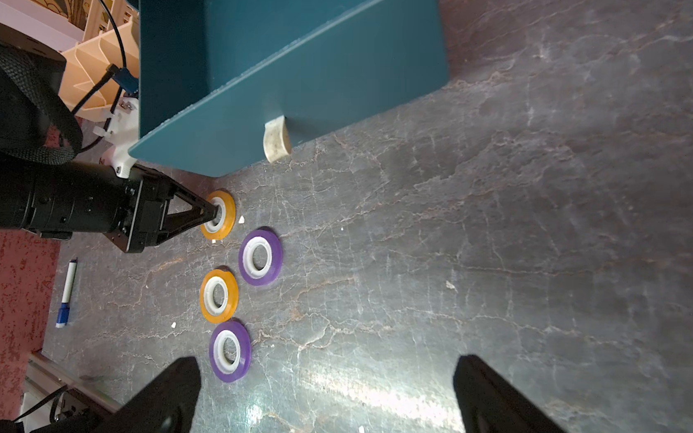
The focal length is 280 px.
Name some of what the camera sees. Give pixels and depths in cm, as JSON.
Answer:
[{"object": "purple roll", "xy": [274, 251], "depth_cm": 26.9}]

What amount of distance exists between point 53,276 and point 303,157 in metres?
0.669

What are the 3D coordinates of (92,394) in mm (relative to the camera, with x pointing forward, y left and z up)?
(386, 386, -251)

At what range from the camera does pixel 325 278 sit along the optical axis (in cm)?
25.0

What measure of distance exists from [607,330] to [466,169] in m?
0.117

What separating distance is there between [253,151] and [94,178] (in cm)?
14.2

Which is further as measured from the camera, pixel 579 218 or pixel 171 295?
pixel 171 295

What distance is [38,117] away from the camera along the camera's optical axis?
0.162 m

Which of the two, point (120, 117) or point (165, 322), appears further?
point (165, 322)

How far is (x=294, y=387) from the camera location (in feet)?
0.810

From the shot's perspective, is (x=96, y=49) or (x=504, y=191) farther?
(x=96, y=49)

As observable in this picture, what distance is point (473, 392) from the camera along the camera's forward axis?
87 millimetres

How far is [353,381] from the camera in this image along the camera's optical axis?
226mm

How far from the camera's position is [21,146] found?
160 mm

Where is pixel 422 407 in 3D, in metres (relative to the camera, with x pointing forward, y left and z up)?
(0.203, -0.053, -0.127)

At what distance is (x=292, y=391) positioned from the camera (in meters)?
0.248

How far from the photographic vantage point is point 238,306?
0.947ft

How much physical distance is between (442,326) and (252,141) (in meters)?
0.177
